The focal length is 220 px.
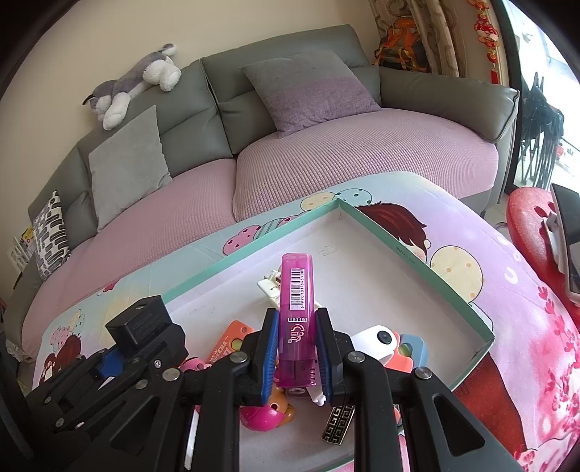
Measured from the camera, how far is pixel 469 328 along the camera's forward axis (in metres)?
0.132

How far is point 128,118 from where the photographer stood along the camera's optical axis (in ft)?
2.091

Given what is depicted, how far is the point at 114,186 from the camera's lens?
2.022 feet

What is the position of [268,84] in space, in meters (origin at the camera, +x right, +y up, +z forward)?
(-0.092, 0.607, 0.615)

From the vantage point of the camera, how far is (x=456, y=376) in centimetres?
12.0

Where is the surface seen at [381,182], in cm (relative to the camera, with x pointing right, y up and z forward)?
(14.0, 11.9, 32.3)

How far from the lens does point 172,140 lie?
2.367 ft

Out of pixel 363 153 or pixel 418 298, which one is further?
pixel 363 153

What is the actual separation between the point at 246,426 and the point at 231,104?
0.983 meters

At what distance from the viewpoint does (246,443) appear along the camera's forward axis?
0.132 metres

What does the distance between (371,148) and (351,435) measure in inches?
19.78

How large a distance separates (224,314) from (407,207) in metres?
0.258

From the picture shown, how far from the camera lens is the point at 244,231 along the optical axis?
329mm

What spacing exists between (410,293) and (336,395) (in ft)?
0.504

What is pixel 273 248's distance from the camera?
0.265 metres

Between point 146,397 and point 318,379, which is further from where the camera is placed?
point 318,379

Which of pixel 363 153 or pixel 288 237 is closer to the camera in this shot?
pixel 288 237

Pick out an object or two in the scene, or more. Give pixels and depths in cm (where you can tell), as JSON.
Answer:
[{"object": "charger", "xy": [144, 326], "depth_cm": 11.2}, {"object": "pink ball toy", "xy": [261, 414], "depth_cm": 12.0}, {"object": "orange tag", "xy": [228, 343], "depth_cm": 18.0}, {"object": "red stool", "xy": [533, 232]}, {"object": "tray", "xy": [405, 254], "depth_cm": 19.0}, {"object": "magenta highlighter", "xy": [295, 309], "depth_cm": 11.8}]
